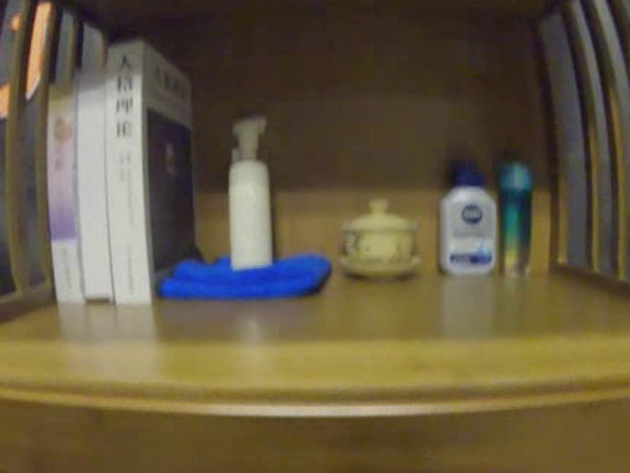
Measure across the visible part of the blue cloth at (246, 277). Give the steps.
Physical span ≈ 14.6 cm
Opposite edges: (162, 281), (328, 275)
Span in pixels = √((328 - 162)² + (281 - 275)²) = 166 px
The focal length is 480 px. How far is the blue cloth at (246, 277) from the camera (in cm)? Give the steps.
Distance from the camera = focal length × physical span / span in pixels = 480 × 14.6 / 166 = 42.2 cm
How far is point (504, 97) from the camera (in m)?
0.461
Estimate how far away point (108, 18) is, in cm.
41.6
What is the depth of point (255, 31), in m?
0.467
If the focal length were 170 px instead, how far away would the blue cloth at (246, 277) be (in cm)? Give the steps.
Distance from the camera = focal length × physical span / span in pixels = 170 × 14.6 / 166 = 15.0 cm
